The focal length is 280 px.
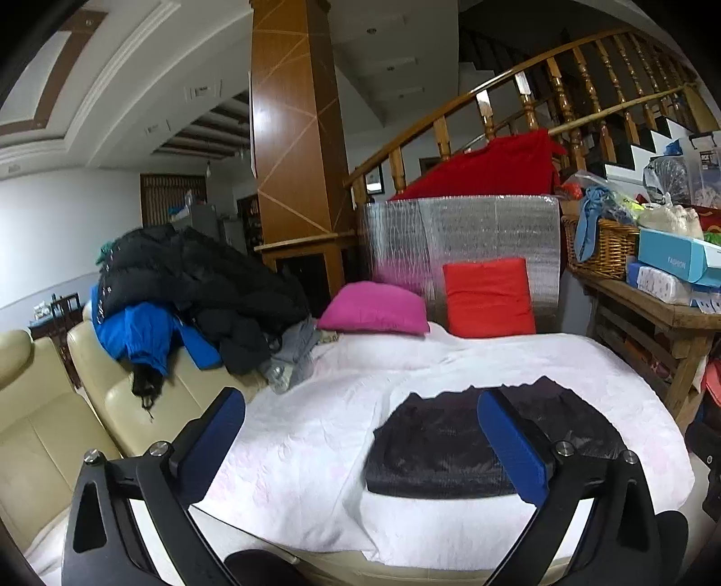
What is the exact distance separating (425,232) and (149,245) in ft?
3.563

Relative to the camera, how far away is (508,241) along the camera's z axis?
108.1 cm

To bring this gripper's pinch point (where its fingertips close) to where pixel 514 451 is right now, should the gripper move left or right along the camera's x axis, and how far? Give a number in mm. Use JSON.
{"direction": "right", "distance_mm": 54}

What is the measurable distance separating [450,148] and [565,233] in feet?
2.173

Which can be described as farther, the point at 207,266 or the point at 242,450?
the point at 207,266

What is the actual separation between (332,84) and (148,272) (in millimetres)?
1318

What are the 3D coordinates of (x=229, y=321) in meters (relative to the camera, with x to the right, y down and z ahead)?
(-0.360, 0.033, 0.702)

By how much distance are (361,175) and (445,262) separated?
588 mm

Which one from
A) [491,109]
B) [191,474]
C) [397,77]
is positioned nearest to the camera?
[191,474]

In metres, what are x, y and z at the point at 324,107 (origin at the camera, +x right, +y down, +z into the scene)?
(-0.167, -0.958, 1.048)

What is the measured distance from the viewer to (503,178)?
101.4cm

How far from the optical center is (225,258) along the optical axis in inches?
30.49

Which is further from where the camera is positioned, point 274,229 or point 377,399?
point 274,229

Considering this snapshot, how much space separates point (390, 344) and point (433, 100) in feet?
13.961

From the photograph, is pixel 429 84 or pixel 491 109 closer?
pixel 491 109

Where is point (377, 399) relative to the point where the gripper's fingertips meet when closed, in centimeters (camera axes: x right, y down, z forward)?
(4.7, 20.7, 58.1)

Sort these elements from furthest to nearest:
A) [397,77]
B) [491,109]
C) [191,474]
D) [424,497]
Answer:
[397,77], [491,109], [424,497], [191,474]

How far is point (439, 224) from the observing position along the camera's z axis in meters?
1.169

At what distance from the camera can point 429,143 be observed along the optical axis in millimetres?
3642

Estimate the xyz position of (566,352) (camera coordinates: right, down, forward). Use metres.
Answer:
(0.701, 0.148, 0.736)

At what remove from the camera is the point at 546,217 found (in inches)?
37.73

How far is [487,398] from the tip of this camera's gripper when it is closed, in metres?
0.061

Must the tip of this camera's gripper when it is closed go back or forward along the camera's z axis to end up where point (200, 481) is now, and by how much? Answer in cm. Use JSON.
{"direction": "back", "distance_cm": 6.2}

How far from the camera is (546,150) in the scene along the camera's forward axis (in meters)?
0.886

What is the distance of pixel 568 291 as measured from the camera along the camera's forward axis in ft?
3.377

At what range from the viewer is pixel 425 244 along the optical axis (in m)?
1.219

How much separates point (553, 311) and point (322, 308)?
1092mm
